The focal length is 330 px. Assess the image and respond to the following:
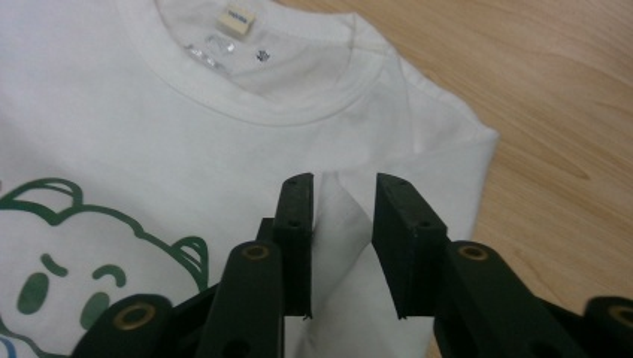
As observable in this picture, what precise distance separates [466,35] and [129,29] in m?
0.18

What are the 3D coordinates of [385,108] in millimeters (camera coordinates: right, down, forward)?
(34, -34, 158)

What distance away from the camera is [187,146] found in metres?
0.14

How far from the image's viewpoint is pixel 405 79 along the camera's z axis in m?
0.17

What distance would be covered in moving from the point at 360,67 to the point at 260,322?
14.1cm

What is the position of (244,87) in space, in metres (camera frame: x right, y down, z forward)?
(-0.034, -0.043, 0.153)

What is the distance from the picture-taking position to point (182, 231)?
0.12 metres

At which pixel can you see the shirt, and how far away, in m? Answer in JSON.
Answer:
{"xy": [148, 127], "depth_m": 0.144}

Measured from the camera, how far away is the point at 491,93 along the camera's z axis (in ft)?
0.57

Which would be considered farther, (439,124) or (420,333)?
(439,124)

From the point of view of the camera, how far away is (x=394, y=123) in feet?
0.51

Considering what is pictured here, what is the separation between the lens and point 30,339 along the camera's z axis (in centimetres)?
9.6

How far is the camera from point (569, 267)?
161mm

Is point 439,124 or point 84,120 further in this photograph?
point 439,124

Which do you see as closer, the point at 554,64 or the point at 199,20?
the point at 199,20

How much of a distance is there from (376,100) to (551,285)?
0.408 feet

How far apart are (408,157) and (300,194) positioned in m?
0.08

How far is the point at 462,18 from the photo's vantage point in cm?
18.3
